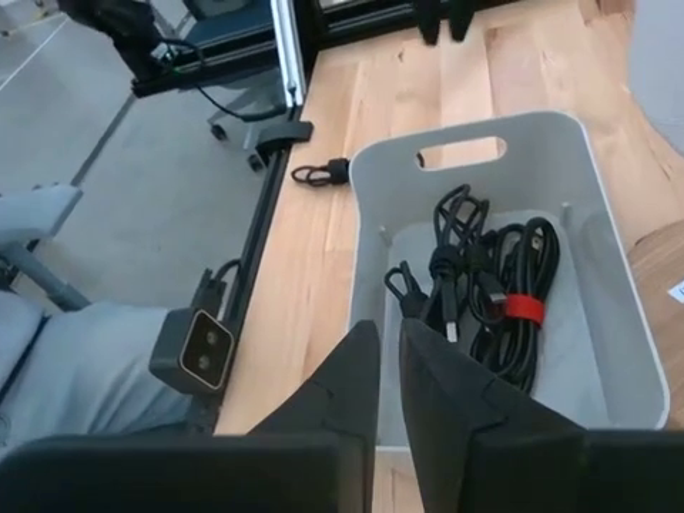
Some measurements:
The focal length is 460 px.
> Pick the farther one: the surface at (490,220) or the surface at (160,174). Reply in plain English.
Farther: the surface at (160,174)
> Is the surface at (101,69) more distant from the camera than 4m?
no
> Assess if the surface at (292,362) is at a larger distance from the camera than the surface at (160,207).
no
